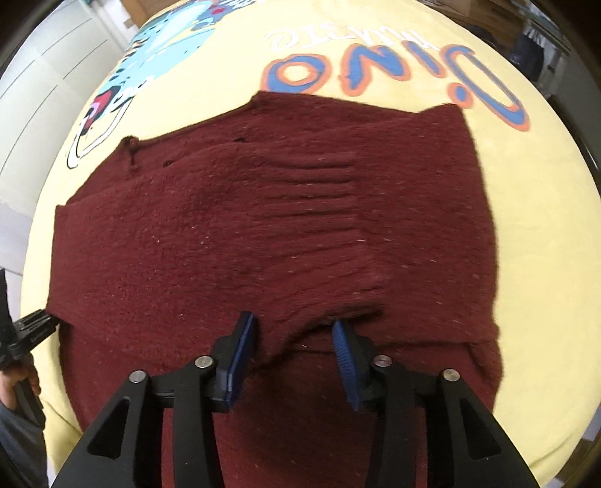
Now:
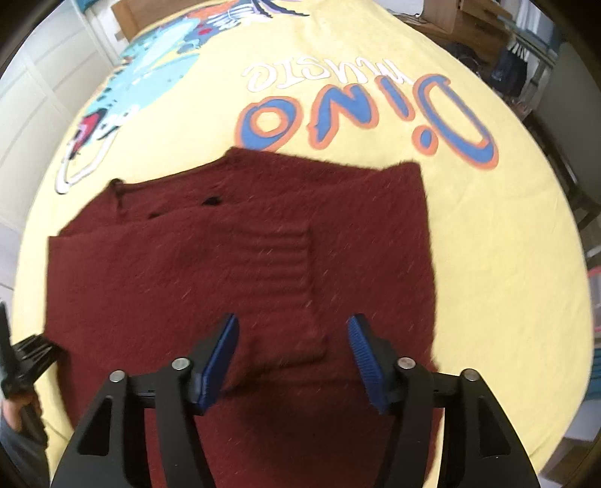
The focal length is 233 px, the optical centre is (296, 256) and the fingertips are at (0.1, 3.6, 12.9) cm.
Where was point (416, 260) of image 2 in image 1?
[475, 200]
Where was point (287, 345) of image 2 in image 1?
[339, 295]
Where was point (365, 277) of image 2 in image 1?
[421, 215]
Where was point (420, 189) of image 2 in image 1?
[468, 130]
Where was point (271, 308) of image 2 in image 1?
[313, 249]
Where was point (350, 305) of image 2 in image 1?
[406, 247]
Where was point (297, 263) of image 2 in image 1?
[344, 196]
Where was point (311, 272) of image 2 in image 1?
[360, 208]
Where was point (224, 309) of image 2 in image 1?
[252, 254]
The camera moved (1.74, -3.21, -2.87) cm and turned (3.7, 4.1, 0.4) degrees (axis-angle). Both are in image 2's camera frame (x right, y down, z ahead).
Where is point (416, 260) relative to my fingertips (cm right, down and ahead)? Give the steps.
Same point in image 1: (475, 200)
Lens distortion: too large to triangulate
Depth: about 14.9 cm
Right of the camera: about 8.5 cm
Down from the camera: about 0.3 cm
Offset = (right, down, depth) - fingertips = (8.5, 0.3, 14.9) - (0.1, 3.6, 12.9) = (8.4, -3.3, 2.0) cm
Would the fingertips close on that exact spot? no
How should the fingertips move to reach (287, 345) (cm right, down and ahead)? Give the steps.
Same point in image 1: (339, 295)
Lens distortion: too large to triangulate
Depth: about 15.6 cm
Right of the camera: about -0.6 cm
Down from the camera: about 6.3 cm
Offset = (right, down, depth) - fingertips = (-0.6, 6.3, 15.6) - (0.1, 3.6, 12.9) = (-0.7, 2.7, 2.7) cm
Would the fingertips close on that exact spot? no
